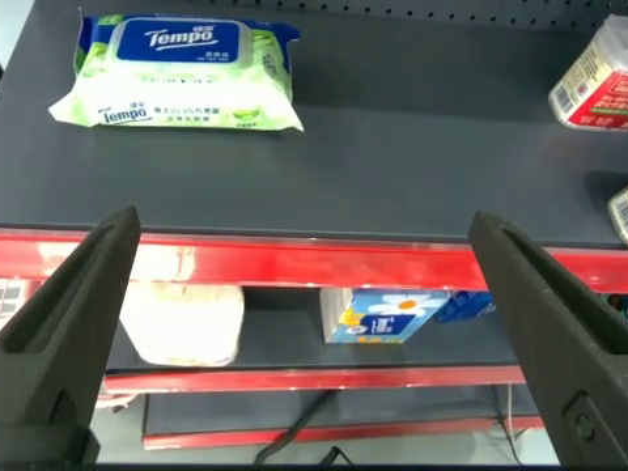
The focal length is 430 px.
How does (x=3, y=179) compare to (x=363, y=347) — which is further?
(x=363, y=347)

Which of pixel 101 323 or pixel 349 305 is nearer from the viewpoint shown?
pixel 101 323

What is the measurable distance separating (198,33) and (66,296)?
330 millimetres

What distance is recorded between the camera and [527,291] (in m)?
0.102

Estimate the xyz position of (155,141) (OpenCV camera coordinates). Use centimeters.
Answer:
(-13.7, -8.1, 36.2)

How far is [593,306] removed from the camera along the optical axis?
94 mm

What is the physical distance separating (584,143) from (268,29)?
328 millimetres

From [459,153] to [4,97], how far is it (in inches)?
16.41

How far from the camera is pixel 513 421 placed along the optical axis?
3.646 ft

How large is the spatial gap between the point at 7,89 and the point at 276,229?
11.10 inches

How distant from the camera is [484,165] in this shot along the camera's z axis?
412mm

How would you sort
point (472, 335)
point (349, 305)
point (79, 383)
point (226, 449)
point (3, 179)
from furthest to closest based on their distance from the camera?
1. point (226, 449)
2. point (472, 335)
3. point (349, 305)
4. point (3, 179)
5. point (79, 383)

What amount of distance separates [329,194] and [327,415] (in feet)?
2.916

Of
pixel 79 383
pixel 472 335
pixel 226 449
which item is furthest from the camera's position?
pixel 226 449

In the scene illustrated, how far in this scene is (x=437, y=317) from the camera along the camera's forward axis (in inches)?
31.19

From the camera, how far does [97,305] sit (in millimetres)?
93

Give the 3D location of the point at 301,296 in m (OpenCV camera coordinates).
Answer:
(-0.024, 0.110, 0.775)

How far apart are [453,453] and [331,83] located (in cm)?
111.9

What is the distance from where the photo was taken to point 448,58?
0.490 meters

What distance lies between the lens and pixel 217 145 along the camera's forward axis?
14.60 inches

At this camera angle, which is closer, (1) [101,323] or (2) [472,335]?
(1) [101,323]

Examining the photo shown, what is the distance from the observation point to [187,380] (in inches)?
26.61

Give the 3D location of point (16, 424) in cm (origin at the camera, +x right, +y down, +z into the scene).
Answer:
(-4.5, 2.9, 6.1)
